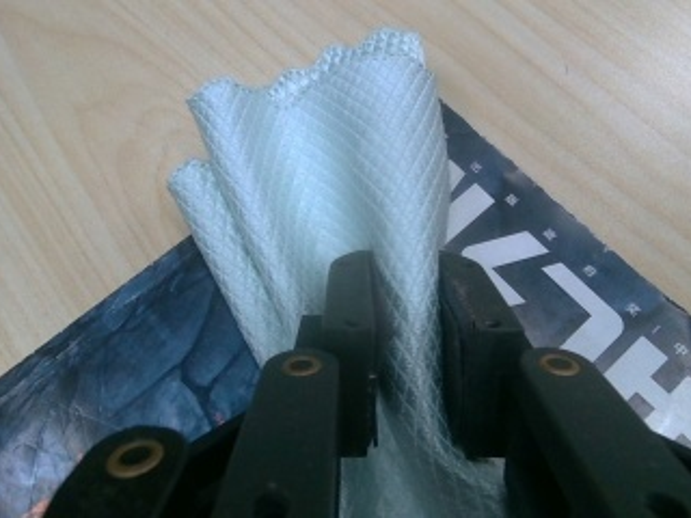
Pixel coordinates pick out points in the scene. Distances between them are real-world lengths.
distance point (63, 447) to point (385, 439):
7.8 centimeters.
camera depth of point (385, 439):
8.5 centimeters.
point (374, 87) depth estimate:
9.6 centimeters.
